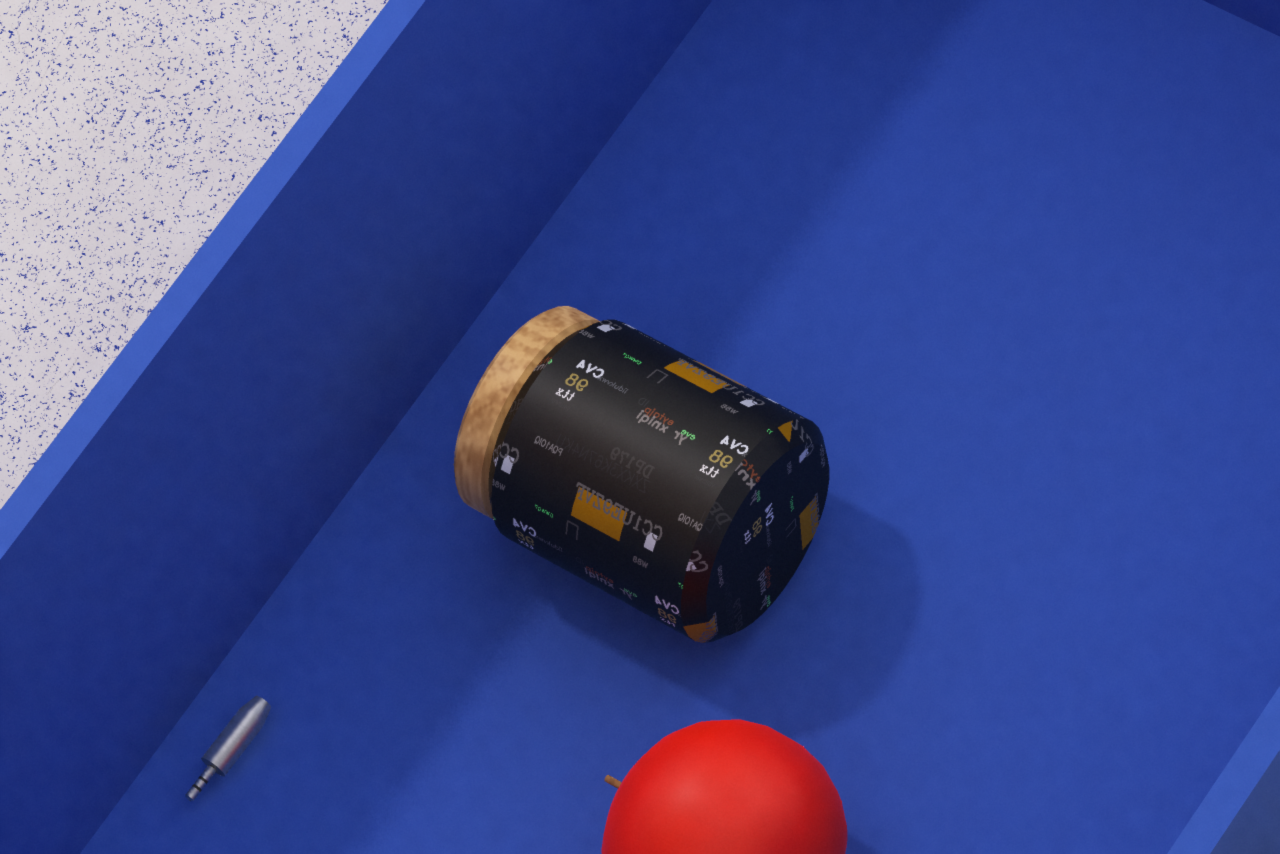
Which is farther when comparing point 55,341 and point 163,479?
point 55,341

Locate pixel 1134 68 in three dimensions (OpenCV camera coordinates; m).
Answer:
(0.175, -0.127, 2.056)

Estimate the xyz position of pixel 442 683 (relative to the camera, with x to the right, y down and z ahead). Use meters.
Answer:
(-0.068, 0.088, 1.992)

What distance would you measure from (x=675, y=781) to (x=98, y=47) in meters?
0.433

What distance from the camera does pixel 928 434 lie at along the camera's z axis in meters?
2.002

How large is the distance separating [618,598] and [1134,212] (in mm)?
234

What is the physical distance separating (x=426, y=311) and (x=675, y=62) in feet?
0.473

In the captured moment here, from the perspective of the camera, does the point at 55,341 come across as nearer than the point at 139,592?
No

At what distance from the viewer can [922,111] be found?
6.771 ft

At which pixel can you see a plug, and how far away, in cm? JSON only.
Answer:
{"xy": [231, 742], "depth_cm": 198.6}

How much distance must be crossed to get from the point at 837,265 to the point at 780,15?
108 mm

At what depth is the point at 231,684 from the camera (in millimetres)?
2007

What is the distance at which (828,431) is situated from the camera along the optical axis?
201.0 centimetres

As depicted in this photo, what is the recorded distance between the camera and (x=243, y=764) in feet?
6.534

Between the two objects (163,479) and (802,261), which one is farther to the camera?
(802,261)

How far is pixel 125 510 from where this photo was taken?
1907 millimetres

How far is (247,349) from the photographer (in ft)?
6.325

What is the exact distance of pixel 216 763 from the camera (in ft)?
6.506
